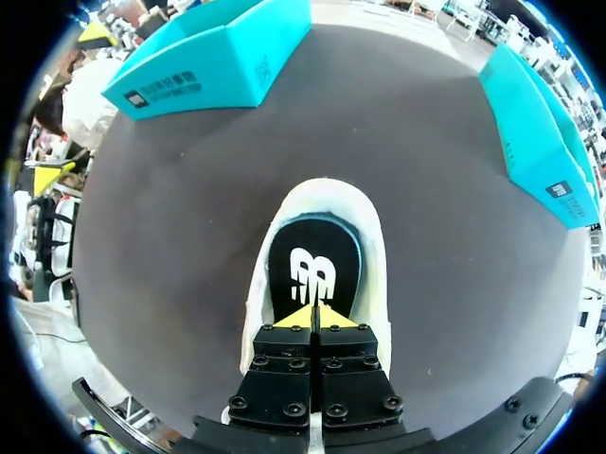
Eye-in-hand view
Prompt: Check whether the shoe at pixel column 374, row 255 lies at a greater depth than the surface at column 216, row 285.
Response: No.

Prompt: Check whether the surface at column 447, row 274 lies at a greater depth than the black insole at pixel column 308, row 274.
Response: Yes.

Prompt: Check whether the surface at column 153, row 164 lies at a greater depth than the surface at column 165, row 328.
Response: Yes.

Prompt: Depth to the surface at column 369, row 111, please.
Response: Roughly 22.6 cm.

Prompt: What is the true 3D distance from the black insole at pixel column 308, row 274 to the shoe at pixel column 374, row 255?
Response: Roughly 4.1 cm.

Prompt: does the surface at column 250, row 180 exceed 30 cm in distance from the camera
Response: No.

